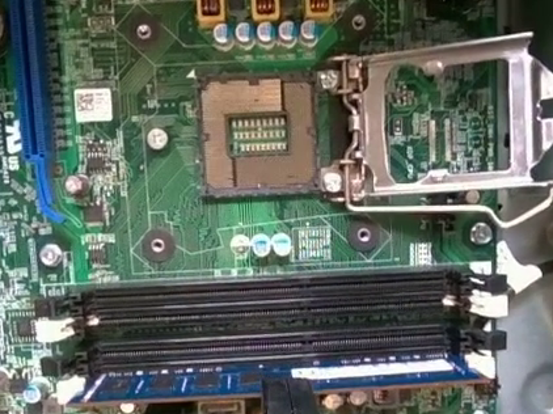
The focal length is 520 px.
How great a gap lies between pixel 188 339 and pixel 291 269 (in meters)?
0.046

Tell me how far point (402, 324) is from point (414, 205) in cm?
4.4

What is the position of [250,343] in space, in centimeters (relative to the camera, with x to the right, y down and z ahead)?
(-0.9, 5.0, 18.4)

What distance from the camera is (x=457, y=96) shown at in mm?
193

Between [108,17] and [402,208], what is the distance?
0.402 feet

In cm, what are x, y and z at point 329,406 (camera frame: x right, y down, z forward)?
(1.9, 7.2, 18.2)

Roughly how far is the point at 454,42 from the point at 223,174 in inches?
3.71

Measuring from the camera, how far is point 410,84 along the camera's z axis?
0.627ft

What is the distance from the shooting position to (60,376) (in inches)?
6.67

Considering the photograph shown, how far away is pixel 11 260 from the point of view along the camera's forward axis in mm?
183

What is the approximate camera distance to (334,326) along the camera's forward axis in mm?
187

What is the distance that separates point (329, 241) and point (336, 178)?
0.90 inches

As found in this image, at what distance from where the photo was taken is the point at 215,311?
0.602 feet

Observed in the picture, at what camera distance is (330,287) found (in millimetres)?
187

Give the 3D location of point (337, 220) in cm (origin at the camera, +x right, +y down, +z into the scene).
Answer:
(2.2, 0.5, 19.1)

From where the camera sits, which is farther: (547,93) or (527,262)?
(527,262)

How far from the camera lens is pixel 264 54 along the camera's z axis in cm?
18.7

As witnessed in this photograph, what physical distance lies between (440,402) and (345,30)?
0.143m

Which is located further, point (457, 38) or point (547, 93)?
point (457, 38)

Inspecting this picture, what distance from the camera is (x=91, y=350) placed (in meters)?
0.179
